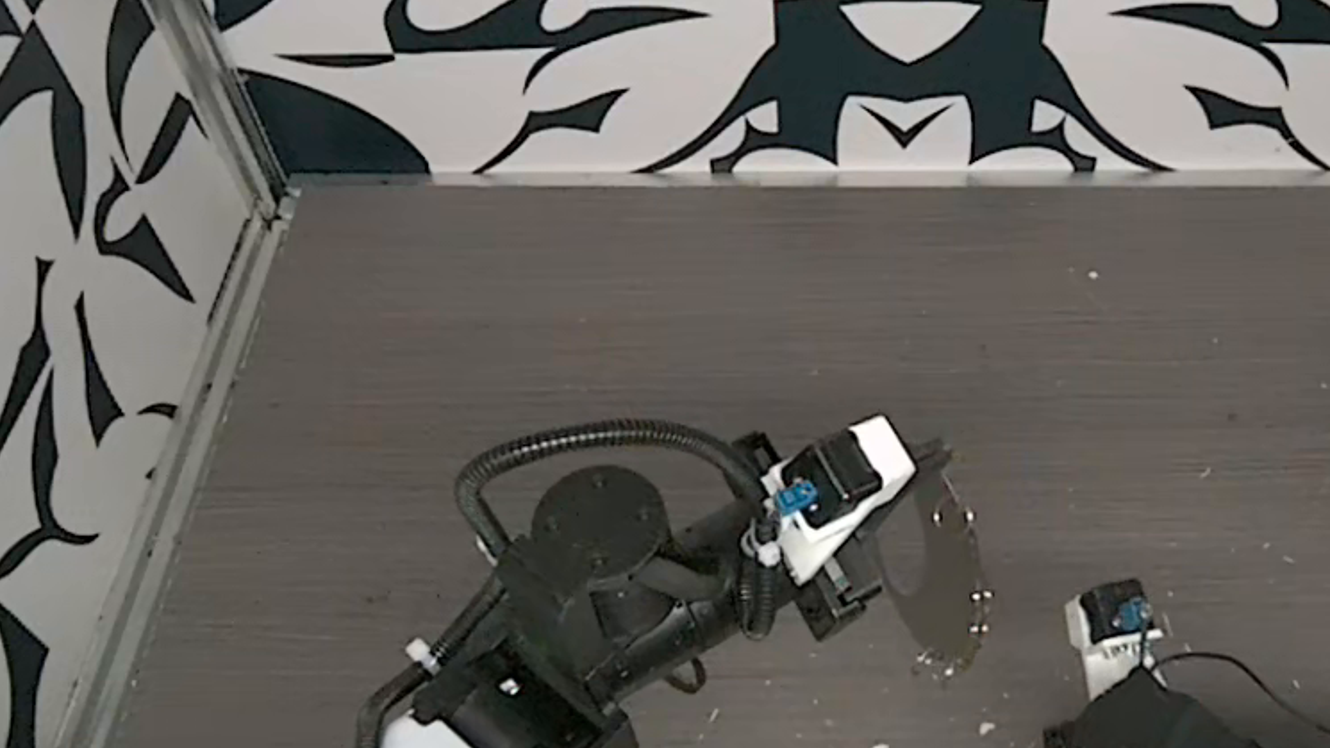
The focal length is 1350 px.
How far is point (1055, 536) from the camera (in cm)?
101.6
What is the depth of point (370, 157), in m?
1.252
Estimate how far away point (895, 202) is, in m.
1.261
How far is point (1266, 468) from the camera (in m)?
1.050
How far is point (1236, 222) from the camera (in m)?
1.242
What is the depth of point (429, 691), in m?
0.584
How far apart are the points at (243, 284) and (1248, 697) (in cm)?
93.7
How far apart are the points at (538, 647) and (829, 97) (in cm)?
72.4
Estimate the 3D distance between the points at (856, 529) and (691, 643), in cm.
9.7
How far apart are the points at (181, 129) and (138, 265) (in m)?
0.142
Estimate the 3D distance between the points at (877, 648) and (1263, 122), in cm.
63.0
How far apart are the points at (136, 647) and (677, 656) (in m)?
0.553
